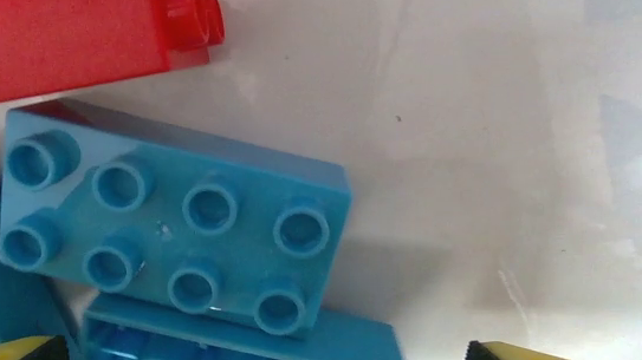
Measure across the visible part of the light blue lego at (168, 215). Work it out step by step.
True size ≈ 6.2 cm
Opposite edges: (4, 176), (334, 256)
Apparent size = √((334 − 4)² + (256 − 176)²) = 340 px
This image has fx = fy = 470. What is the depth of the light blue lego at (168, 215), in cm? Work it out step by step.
Depth = focal length × true size / apparent size = 470 × 6.2 / 340 = 8.6 cm
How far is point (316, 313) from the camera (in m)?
0.090
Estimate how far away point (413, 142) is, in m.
0.097
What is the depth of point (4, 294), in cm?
9.5
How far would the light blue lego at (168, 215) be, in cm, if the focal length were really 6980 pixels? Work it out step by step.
Depth = focal length × true size / apparent size = 6980 × 6.2 / 340 = 127.3 cm
